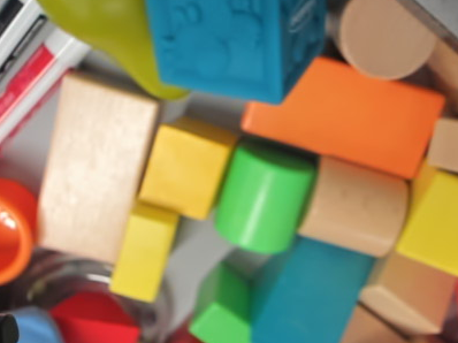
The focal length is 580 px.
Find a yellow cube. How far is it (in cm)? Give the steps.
Location: (192, 150)
Edge pixels: (171, 209), (201, 122)
Span in pixels = sqrt((201 - 171)^2 + (209 - 122)^2) = 92 px
Real span: about 4.6 cm
Distance = focal length * real span / span in pixels = 580 * 4.6 / 92 = 29.0 cm
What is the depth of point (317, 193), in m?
0.277
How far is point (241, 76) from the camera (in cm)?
22.5
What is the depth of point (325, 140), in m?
0.284
